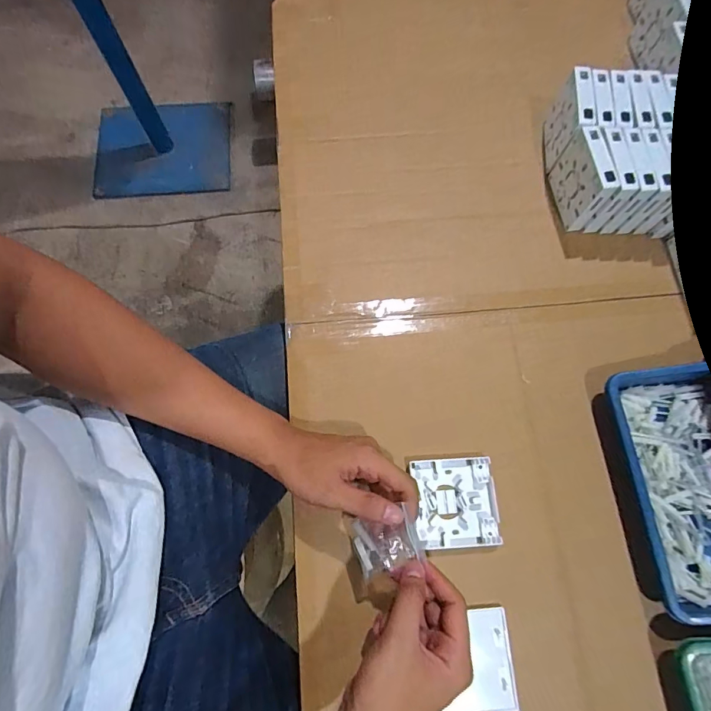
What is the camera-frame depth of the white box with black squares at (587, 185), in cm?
51.4
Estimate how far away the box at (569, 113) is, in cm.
53.6
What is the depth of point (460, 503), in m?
0.430
